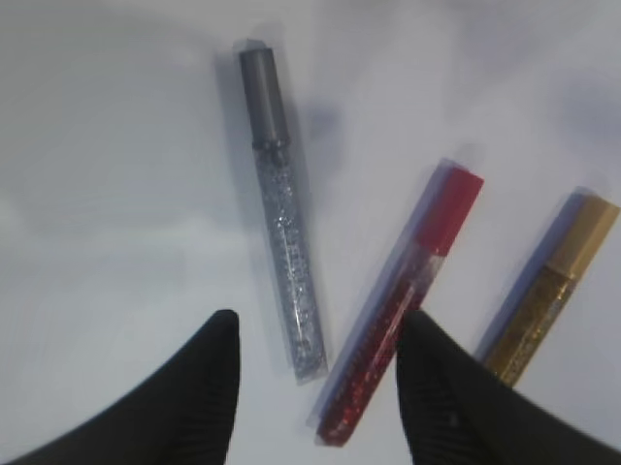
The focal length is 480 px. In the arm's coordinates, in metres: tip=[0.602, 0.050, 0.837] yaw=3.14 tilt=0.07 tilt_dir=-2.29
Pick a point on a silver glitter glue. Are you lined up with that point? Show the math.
Silver glitter glue: at (282, 218)
Going straight down, the gripper lands at: (310, 246)
Gap right in the image ~ -0.010 m
Gap up in the image ~ 0.012 m
Image right, in the arm's axes = (cos(yaw), sin(yaw)) = (cos(3.14), sin(3.14)) = (-1.000, 0.002)
Image up, in the arm's axes = (-sin(yaw), cos(yaw)) = (-0.002, -1.000)
Move = gap right * image right + gap up * image up = -0.010 * (-1.000, 0.002) + 0.012 * (-0.002, -1.000) = (0.010, -0.012) m
Goal = tip + move = (0.602, 0.050) + (0.010, -0.012) = (0.612, 0.038) m
Length of the move = sqrt(0.010**2 + (-0.012)**2) = 0.016 m
Lined up (within 0.02 m)? 0.016 < 0.02, so yes
